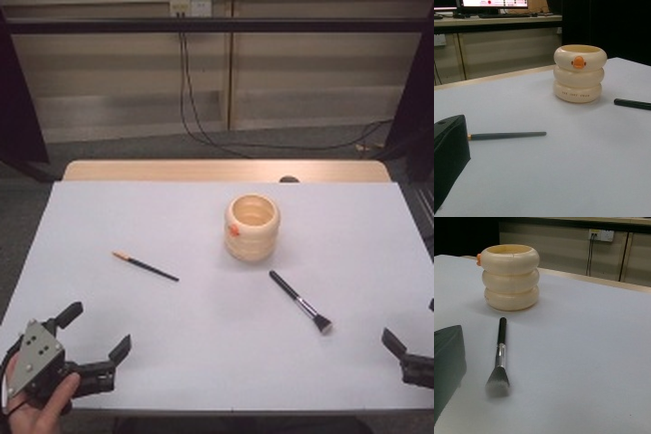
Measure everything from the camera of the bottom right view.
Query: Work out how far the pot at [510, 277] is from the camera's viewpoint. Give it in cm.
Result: 33.9 cm
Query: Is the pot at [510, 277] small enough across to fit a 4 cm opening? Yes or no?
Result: no
